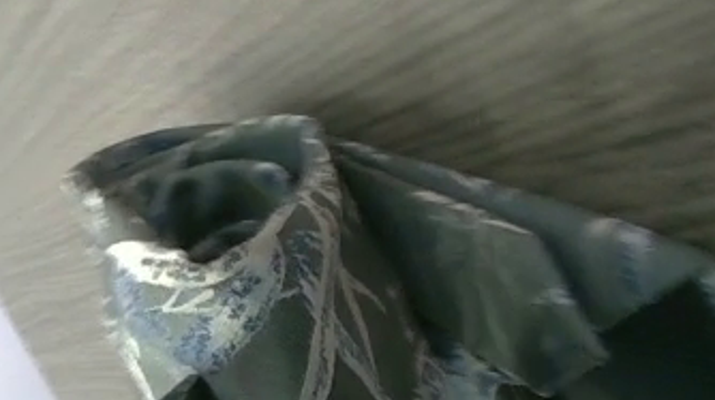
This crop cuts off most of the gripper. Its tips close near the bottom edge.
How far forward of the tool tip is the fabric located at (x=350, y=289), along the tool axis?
12 mm

